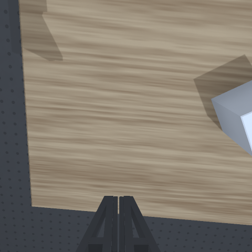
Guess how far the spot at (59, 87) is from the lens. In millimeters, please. Roughly 222mm
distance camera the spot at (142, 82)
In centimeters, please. Roughly 22.3cm
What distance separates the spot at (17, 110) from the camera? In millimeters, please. Roughly 1068mm
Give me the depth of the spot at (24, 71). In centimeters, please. Roughly 21.6cm
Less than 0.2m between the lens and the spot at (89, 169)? No
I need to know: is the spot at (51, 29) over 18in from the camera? No
